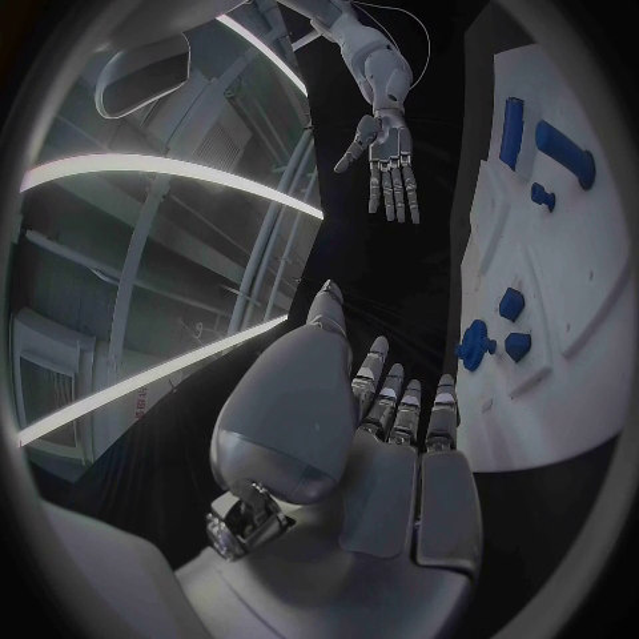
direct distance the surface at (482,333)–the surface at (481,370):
34 millimetres
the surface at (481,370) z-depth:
154 millimetres
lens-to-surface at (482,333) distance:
160 millimetres
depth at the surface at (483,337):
158 millimetres
